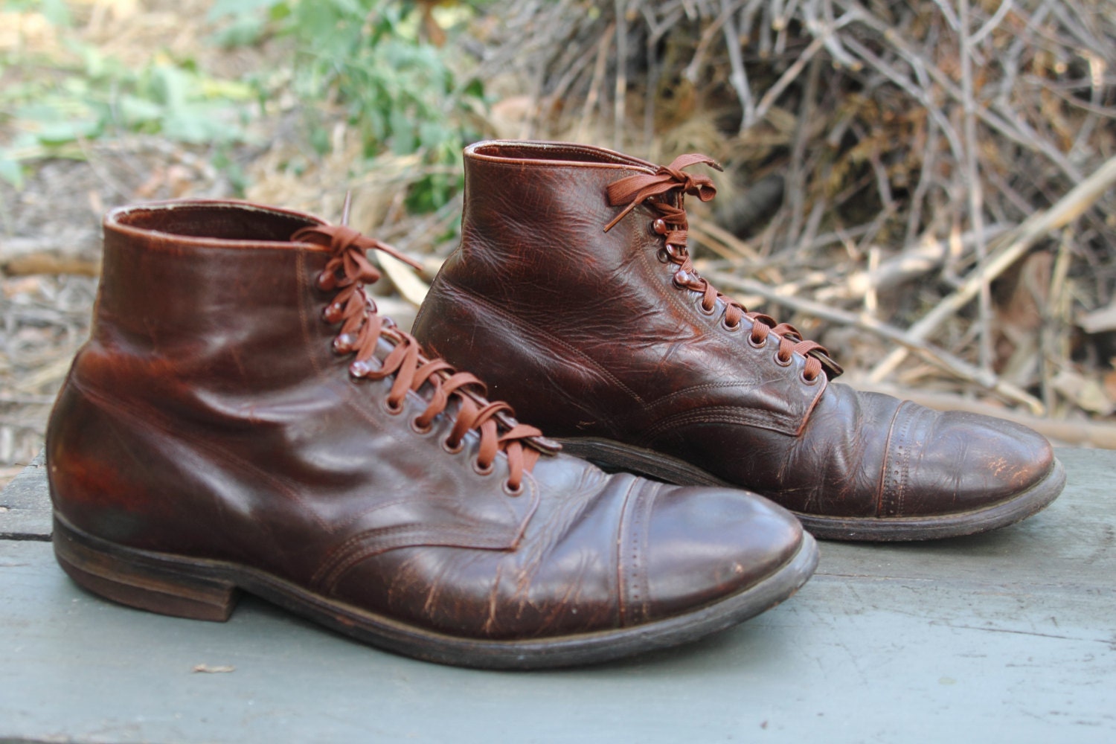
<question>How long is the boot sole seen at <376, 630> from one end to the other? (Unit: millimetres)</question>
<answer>288 millimetres</answer>
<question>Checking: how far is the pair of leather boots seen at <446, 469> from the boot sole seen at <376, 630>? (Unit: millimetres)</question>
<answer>68 millimetres</answer>
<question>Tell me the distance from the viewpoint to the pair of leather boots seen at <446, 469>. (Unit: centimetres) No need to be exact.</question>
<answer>55 centimetres</answer>
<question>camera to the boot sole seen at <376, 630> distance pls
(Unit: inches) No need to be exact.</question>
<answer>21 inches</answer>
